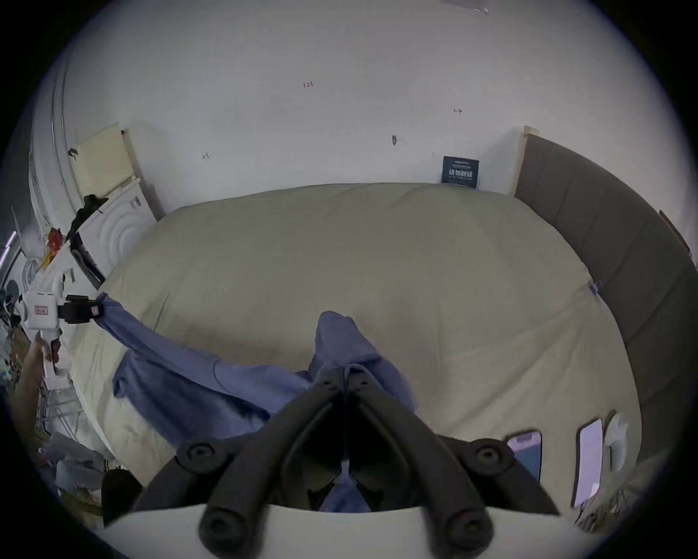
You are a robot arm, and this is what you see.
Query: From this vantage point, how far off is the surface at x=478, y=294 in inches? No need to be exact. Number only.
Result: 14
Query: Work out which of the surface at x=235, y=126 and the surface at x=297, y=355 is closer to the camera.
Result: surface at x=297, y=355
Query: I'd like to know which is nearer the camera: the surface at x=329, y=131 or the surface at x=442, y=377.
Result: surface at x=442, y=377
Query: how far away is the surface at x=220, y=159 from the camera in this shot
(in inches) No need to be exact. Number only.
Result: 33
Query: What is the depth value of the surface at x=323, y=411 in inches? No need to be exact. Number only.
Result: 3
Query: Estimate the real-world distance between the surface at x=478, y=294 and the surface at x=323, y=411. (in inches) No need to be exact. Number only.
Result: 15
